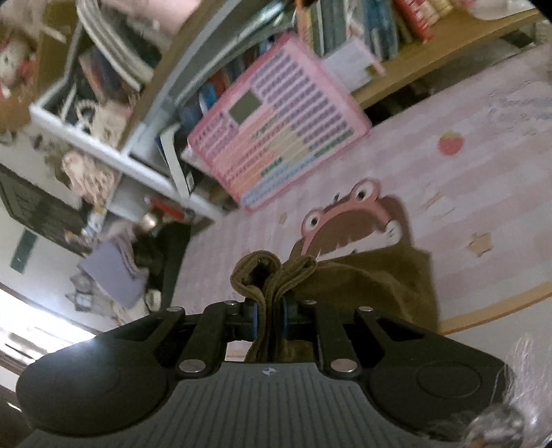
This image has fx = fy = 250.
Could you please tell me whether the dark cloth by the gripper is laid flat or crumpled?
The dark cloth is crumpled.
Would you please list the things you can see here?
I can see a black gripper, a dark cloth, a pink board with a grid of keys, books, wooden shelving and a pale patterned surface.
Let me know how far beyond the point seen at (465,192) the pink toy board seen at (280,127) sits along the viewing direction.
roughly 206 millimetres
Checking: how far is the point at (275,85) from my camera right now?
roughly 382 millimetres
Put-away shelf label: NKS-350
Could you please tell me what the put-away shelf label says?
NKS-350
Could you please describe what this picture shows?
A dark gripper reaches over a pale patterned surface with a dark crumpled cloth between its jaws, near a pink board with a grid of keys and a wooden shelf of books.
